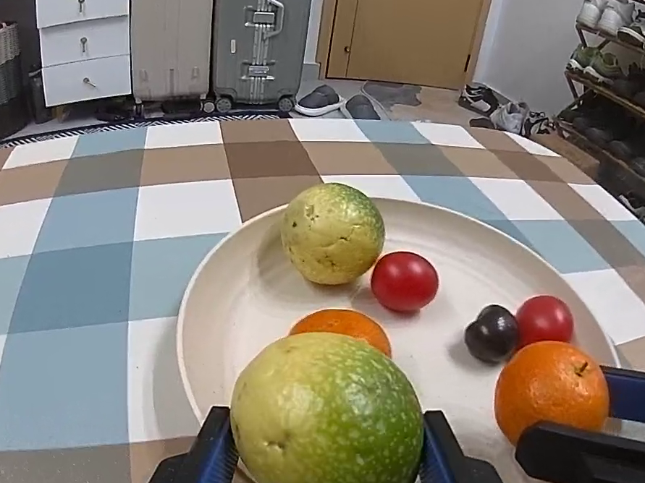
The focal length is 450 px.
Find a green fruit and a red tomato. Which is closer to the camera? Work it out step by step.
Green fruit: pixel (324, 416), depth: about 9.3 cm
Red tomato: pixel (405, 283), depth: about 20.0 cm
Compare the depths: 9.3 < 20.0
Closer: green fruit
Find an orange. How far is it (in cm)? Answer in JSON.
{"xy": [549, 380], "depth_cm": 12.3}
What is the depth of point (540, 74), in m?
1.798
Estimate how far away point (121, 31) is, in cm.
121.8
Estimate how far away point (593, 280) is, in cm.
27.3
